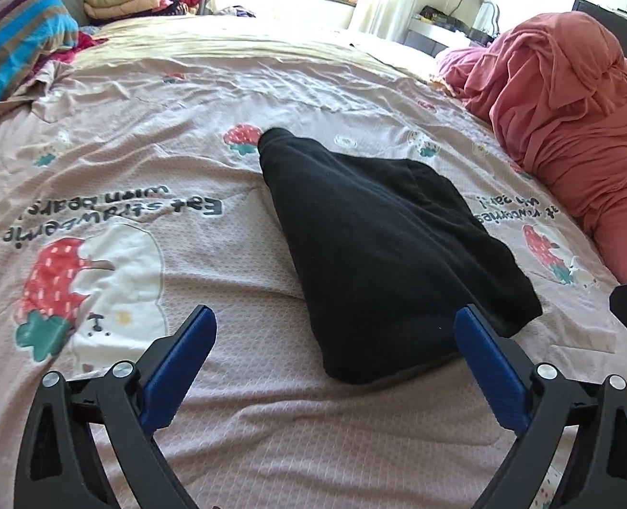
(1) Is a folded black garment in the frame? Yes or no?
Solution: yes
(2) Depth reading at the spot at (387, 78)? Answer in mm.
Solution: approximately 643 mm
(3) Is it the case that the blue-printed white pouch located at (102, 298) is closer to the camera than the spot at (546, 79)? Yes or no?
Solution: not visible
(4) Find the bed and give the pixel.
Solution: (286, 440)
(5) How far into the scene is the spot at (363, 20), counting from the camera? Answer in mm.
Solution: approximately 2094 mm
